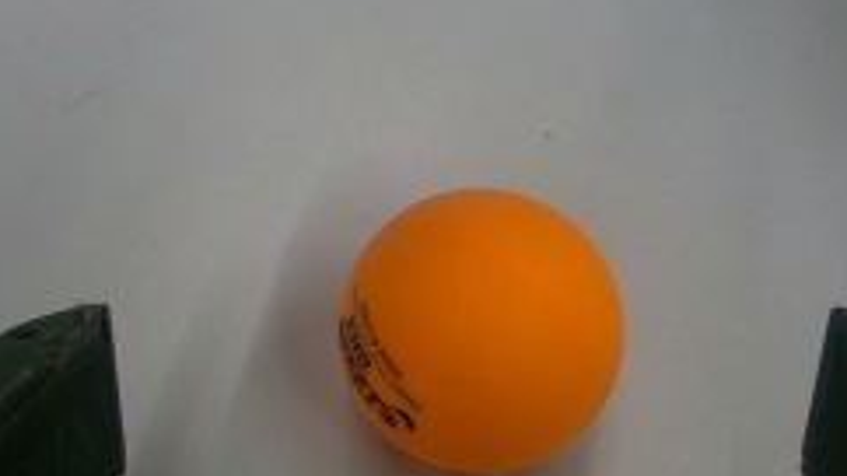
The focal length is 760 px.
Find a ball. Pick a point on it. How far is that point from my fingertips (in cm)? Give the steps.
Where the fingertips would meet: at (460, 337), depth ≈ 11.4 cm
Ball: at (484, 330), depth ≈ 9.6 cm
Ahead = object depth - fingertip depth = 9.6 - 11.4 = -1.8 cm
Right of the fingertips ≈ 0.2 cm
Down from the fingertips ≈ -0.2 cm
Distance = √(ahead² + right² + down²) = √((-1.8)² + 0.2² + (-0.2)²) = 1.8 cm
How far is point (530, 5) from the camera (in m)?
0.17
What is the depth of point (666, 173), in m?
0.16
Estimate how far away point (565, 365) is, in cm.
9.9
